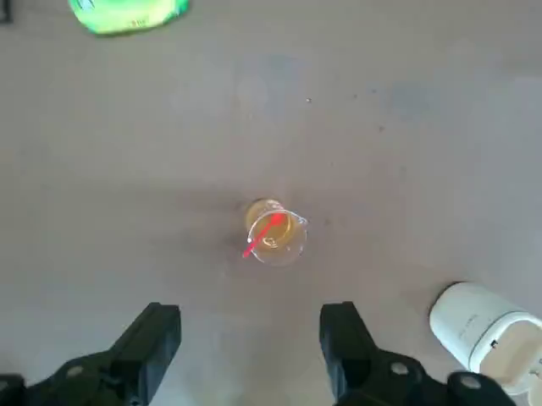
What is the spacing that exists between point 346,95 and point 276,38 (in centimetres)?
13.3

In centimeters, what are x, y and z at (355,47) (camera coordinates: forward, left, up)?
(48.6, -12.2, 23.7)

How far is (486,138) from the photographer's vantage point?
0.55m

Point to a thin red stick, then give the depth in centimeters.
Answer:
(263, 234), 50.9 centimeters

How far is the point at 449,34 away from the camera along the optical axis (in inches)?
19.77

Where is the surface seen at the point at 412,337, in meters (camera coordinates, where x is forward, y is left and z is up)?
(0.623, -0.265, -0.252)

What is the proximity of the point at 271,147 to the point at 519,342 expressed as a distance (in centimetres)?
49.5

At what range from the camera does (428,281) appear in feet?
1.96

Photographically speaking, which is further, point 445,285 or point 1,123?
point 445,285

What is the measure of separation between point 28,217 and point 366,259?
53.2 cm

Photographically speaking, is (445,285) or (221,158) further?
(445,285)

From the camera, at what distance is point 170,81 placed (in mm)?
460

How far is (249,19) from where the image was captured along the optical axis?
0.46 meters

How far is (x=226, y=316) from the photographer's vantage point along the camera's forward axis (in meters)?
0.56

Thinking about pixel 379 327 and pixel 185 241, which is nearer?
pixel 185 241

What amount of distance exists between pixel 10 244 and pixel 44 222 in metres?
0.06

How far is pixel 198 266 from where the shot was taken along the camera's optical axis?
527 mm

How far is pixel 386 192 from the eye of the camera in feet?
1.79
